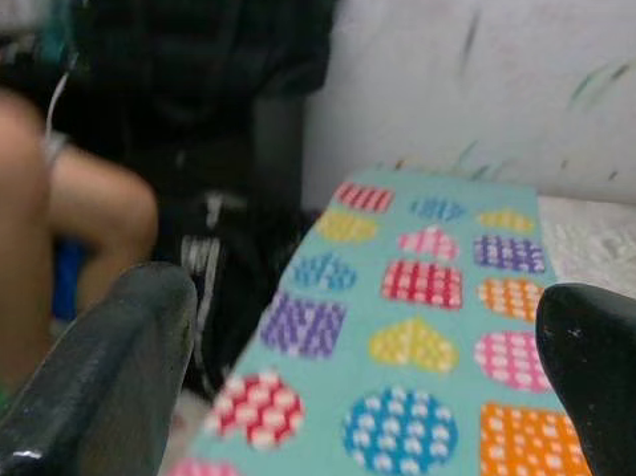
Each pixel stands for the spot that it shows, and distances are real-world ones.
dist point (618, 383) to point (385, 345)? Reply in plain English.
Going straight from point (618, 383) to point (385, 345) covers 67.3 cm.

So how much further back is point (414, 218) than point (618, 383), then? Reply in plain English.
From the viewpoint, point (414, 218) is farther than point (618, 383) by approximately 104.2 cm.

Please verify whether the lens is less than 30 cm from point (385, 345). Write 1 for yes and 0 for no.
0

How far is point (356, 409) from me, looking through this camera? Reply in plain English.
Looking through the camera, point (356, 409) is about 62.0 cm away.

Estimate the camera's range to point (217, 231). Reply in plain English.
From the look of it, point (217, 231) is 115.4 cm from the camera.

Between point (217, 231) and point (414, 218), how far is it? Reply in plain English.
The actual distance between point (414, 218) and point (217, 231) is close to 42.0 cm.

